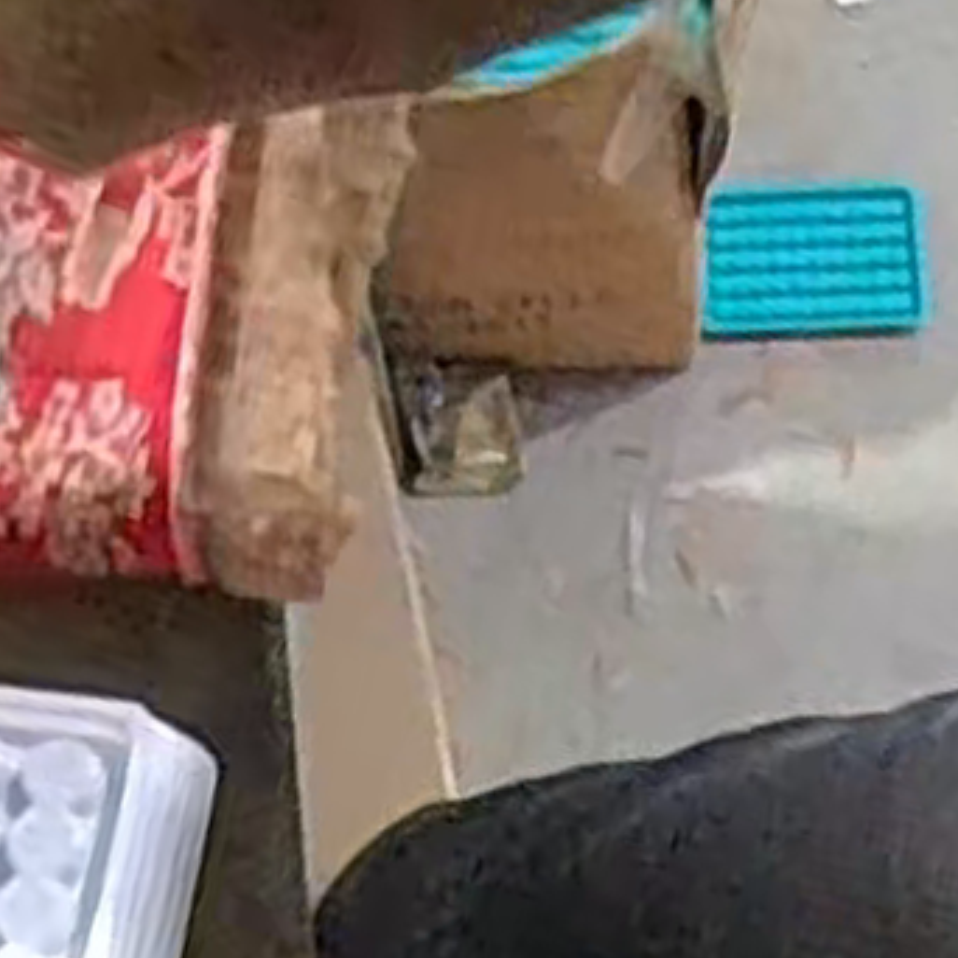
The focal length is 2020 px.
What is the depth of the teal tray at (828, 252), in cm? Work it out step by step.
Edge pixels: (703, 263), (927, 263)
True size: about 12.8 cm
Size in pixels = 927 - 703 = 224 px
Depth = focal length * true size / size in pixels = 2020 * 12.8 / 224 = 115.4 cm
